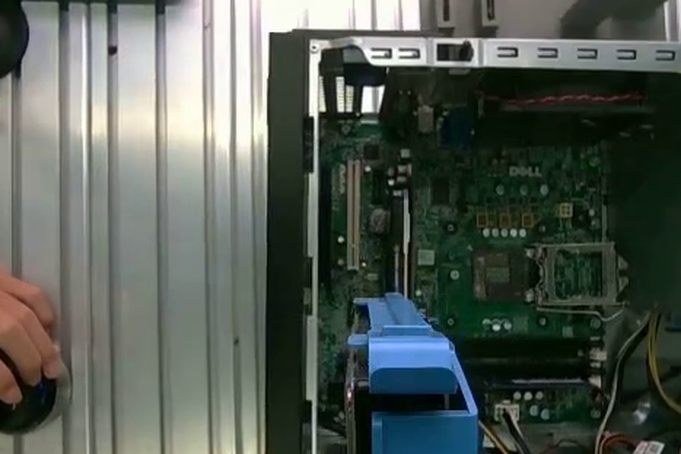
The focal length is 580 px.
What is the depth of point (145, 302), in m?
0.48
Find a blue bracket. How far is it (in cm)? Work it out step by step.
Location: (423, 450)
Edges: (370, 427), (476, 415)
Apparent size = √((476 - 370)² + (427 - 415)²) = 107 px
Physical size ≈ 2.1 cm
Distance from the camera = focal length · physical size / apparent size = 580 · 2.1 / 107 = 11.4 cm
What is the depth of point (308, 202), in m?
0.31
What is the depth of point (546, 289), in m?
0.46
